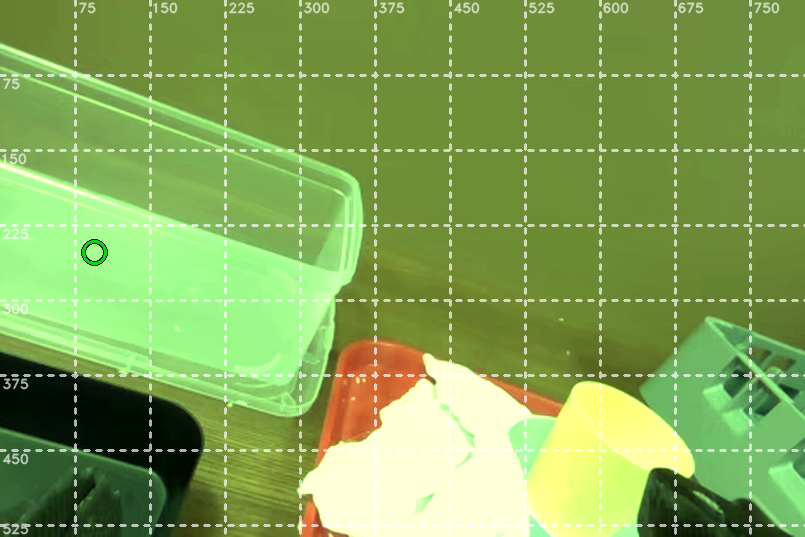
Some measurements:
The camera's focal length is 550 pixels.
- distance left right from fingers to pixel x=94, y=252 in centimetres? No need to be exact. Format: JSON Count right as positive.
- {"right_cm": -16}
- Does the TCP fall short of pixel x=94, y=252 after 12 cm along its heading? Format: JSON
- {"value": true}
